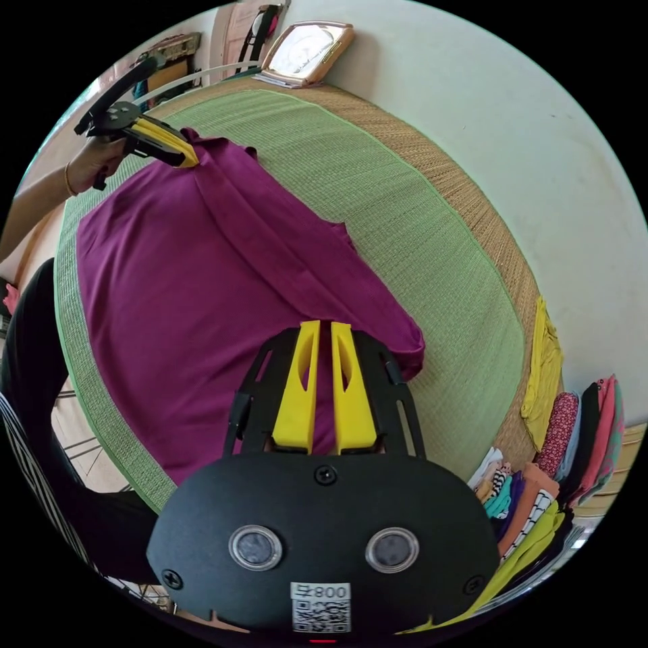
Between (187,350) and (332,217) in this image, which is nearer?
(187,350)

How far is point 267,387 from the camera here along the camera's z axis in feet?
0.250

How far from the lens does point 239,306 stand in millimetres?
159

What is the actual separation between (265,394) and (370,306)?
0.448ft

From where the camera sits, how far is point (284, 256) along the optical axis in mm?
172

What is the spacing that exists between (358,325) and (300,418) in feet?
0.397

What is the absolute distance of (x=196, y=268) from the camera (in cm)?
15.5

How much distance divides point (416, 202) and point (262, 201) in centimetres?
23.6

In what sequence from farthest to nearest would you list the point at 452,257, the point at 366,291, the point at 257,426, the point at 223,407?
the point at 452,257
the point at 366,291
the point at 223,407
the point at 257,426

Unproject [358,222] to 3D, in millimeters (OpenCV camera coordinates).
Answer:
(39, -130, 210)

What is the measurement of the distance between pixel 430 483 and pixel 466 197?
1.676ft

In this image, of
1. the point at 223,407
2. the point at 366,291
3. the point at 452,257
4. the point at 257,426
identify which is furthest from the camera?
the point at 452,257

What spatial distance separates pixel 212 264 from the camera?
0.521 ft

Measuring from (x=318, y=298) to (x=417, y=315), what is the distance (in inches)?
4.73

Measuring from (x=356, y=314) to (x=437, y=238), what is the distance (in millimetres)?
197

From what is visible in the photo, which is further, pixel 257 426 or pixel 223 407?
pixel 223 407

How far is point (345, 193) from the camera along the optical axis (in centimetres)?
21.4

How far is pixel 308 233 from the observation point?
17.8 centimetres

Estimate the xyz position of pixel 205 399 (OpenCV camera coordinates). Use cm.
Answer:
(-10.7, 6.3, 14.1)

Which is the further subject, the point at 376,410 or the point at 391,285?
the point at 391,285

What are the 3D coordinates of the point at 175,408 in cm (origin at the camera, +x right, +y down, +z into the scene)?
(-14.0, 7.4, 13.3)

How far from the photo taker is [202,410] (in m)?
0.139

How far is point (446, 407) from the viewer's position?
0.198 m
